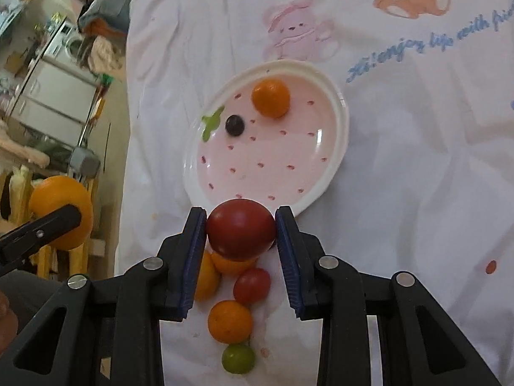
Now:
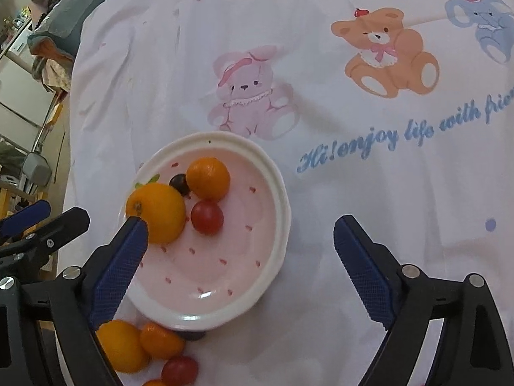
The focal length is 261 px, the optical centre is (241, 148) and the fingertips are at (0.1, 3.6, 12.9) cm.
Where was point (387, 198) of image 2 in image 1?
[424, 89]
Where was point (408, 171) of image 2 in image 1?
[437, 68]
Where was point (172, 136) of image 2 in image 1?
[233, 74]
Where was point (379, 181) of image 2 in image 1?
[415, 76]
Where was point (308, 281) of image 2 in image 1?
[369, 165]
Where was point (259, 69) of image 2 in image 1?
[302, 14]
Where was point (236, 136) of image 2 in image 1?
[292, 60]
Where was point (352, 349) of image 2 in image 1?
[420, 220]
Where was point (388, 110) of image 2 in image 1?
[412, 27]
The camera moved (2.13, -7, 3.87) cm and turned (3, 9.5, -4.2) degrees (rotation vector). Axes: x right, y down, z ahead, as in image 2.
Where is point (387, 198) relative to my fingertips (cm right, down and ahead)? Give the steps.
Same point in image 1: (424, 89)
Lens distortion: too large to triangulate
Estimated depth ≈ 17.3 cm
Right of the camera ≈ 11.1 cm
Down from the camera ≈ 3.8 cm
Offset = (right, down, depth) − fingertips = (11.1, 3.8, 17.3) − (0.1, 3.6, 12.9) = (11.0, 0.2, 4.4) cm
Between the fingers? no
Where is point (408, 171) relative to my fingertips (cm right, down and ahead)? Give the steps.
Same point in image 1: (437, 68)
Lens distortion: too large to triangulate
Estimated depth ≈ 17.7 cm
Right of the camera ≈ 13.5 cm
Down from the camera ≈ 1.8 cm
Offset = (right, down, depth) − fingertips = (13.5, 1.8, 17.7) − (0.1, 3.6, 12.9) = (13.4, -1.8, 4.8) cm
Between the fingers? no
